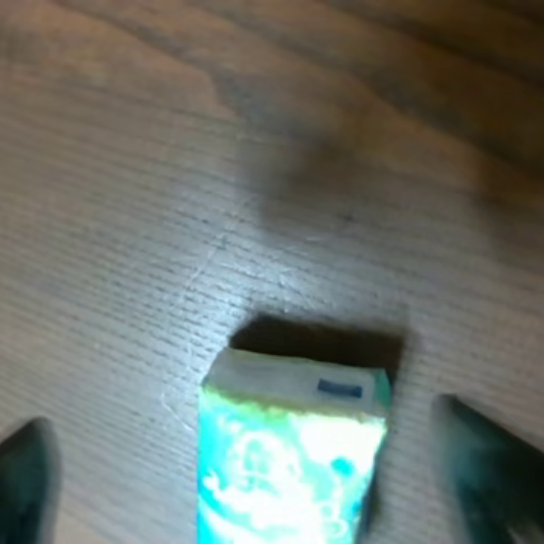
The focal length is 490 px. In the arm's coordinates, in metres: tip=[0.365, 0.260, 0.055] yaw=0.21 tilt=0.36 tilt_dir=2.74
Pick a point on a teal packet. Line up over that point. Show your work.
Teal packet: pixel (292, 410)
Where the gripper would land: (290, 337)
Gap right in the image ≈ 0.006 m
Gap up in the image ≈ -0.009 m
Image right, in the arm's axes = (cos(yaw), sin(yaw)) = (cos(0.21), sin(0.21)) = (0.978, 0.208)
Image up, in the arm's axes = (-sin(yaw), cos(yaw)) = (-0.208, 0.978)
Move = gap right * image right + gap up * image up = 0.006 * (0.978, 0.208) + (-0.009) * (-0.208, 0.978) = (0.008, -0.008) m
Goal = tip + move = (0.365, 0.260) + (0.008, -0.008) = (0.373, 0.252) m
Length of the move = sqrt(0.008^2 + (-0.008)^2) = 0.011 m
Lined up before the move (within 0.02 m)? 0.011 < 0.02, so yes
